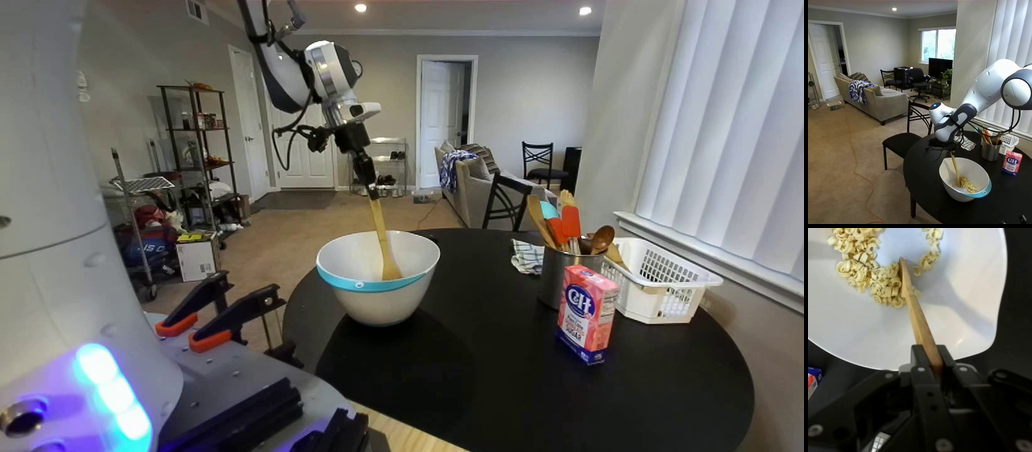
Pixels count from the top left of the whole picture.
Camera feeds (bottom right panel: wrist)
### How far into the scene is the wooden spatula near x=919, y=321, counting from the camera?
~19.5 centimeters

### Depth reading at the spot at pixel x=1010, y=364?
~50.4 centimeters

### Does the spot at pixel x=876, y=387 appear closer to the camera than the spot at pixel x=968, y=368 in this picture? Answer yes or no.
yes

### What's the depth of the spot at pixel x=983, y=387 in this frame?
~10.9 centimeters

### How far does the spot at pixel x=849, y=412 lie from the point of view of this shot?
~9.0 centimeters

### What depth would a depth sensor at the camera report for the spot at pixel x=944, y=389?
~14.5 centimeters

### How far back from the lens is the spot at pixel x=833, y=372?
~60.8 centimeters

